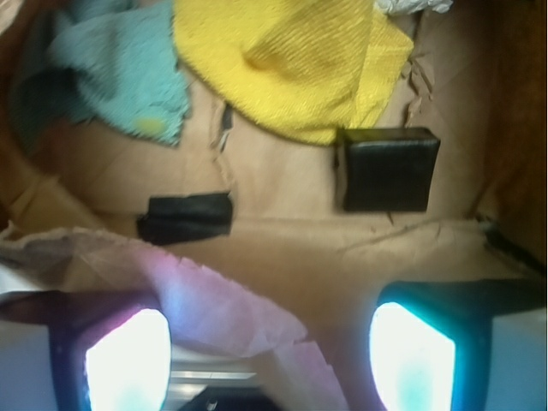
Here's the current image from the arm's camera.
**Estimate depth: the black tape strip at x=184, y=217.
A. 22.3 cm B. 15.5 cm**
B

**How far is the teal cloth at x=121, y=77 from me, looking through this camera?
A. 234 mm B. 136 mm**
B

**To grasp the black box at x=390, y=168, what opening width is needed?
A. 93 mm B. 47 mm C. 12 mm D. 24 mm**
B

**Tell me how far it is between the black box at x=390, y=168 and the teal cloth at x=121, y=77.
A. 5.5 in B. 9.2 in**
A

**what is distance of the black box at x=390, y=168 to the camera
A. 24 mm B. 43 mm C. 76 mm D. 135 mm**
D

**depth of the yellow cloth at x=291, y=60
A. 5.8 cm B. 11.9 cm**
B

